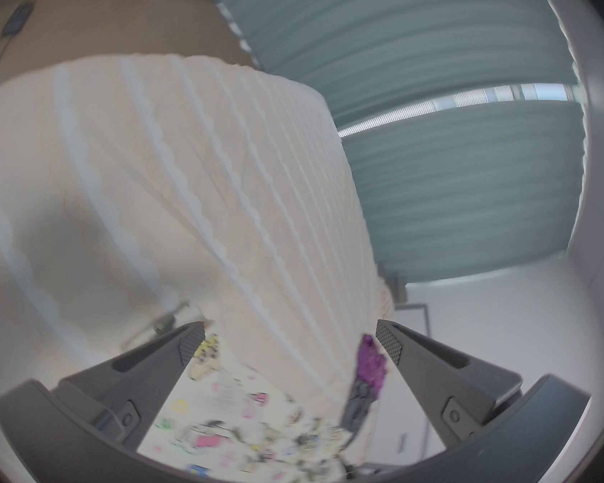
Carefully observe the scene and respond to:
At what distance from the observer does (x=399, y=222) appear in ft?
5.27

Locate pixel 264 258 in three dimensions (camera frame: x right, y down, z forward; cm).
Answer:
(-5.3, 2.4, 26.4)

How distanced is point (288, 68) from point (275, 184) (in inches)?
55.15

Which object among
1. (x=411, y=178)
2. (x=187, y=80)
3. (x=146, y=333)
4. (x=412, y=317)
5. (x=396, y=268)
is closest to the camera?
(x=146, y=333)

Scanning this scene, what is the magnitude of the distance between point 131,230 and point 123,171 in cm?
5.2

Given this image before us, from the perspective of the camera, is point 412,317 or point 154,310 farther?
point 412,317

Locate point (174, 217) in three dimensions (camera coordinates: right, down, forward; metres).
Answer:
(-0.118, -0.022, 0.150)

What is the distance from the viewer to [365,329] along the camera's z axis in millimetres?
869

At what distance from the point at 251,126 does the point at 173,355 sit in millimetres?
328

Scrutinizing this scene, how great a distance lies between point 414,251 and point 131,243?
2.08 metres

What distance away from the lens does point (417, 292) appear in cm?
185.1

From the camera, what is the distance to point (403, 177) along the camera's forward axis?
134.2cm

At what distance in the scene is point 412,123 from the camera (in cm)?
106.2

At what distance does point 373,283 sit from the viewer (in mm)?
1234

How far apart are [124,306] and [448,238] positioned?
2080 millimetres

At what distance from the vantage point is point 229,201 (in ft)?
0.71

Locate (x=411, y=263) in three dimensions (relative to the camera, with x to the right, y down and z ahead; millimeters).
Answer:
(1186, 243, 1861)

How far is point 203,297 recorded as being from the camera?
16.7cm

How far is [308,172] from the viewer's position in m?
0.47

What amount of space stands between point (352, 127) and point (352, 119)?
0.06 m

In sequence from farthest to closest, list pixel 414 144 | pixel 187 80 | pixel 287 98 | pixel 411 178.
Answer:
pixel 411 178, pixel 414 144, pixel 287 98, pixel 187 80

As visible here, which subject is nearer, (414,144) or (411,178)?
(414,144)

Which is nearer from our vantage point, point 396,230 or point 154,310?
point 154,310
